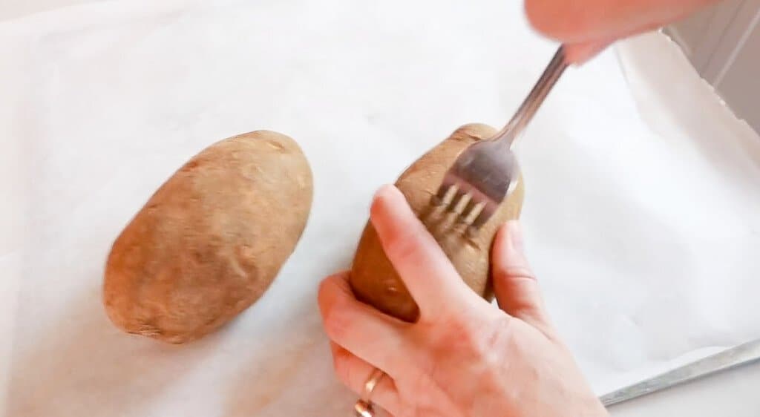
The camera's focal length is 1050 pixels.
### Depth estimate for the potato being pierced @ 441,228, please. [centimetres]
48.7 cm

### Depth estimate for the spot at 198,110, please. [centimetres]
60.8 cm

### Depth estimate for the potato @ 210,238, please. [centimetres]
48.1 cm

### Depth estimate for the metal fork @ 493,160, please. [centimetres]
47.9 cm

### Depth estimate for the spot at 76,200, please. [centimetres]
56.1 cm

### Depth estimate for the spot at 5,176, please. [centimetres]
57.1 cm

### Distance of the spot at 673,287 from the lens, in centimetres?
56.8 cm

